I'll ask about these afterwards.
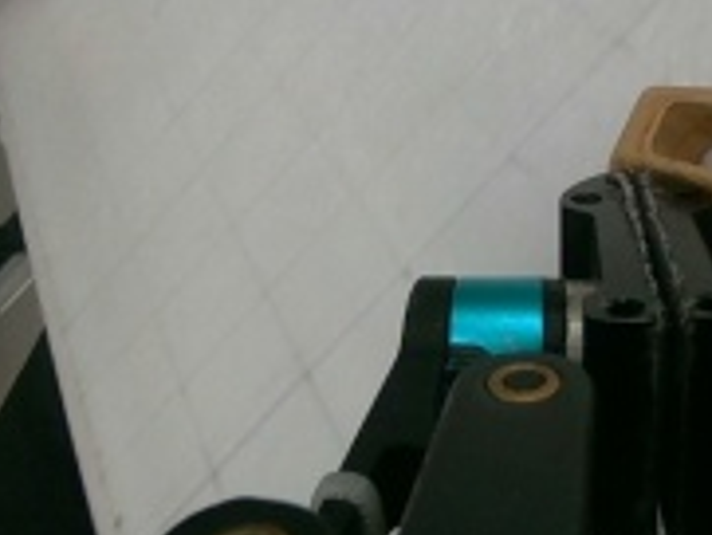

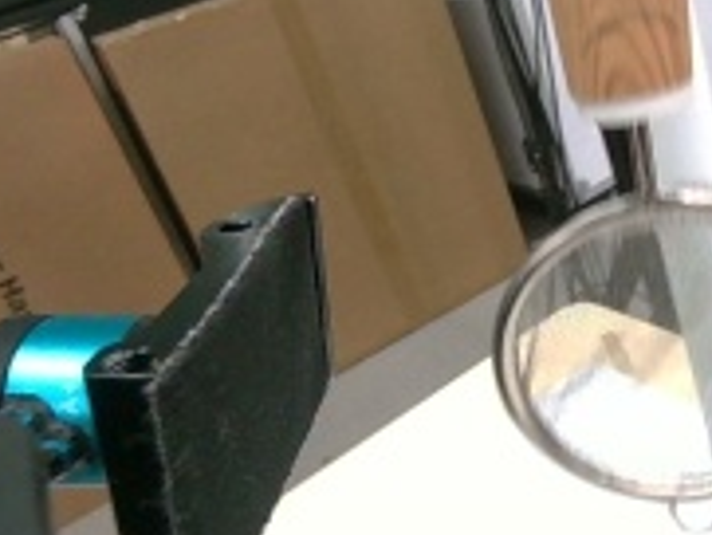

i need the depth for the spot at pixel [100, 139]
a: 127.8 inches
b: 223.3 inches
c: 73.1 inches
c: 73.1 inches
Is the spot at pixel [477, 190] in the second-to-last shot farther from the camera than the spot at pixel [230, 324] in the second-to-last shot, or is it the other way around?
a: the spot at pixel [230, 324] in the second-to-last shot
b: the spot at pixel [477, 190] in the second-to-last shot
a: the spot at pixel [230, 324] in the second-to-last shot
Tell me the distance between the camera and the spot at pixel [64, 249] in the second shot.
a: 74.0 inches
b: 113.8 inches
a: 74.0 inches
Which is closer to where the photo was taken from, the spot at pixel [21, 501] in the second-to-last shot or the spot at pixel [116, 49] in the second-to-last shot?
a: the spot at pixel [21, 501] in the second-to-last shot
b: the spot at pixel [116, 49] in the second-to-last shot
b: the spot at pixel [116, 49] in the second-to-last shot
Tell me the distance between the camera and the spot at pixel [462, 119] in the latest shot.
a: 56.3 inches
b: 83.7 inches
b: 83.7 inches
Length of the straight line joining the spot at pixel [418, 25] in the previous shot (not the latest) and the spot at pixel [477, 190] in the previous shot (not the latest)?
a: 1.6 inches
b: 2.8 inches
a: 1.6 inches
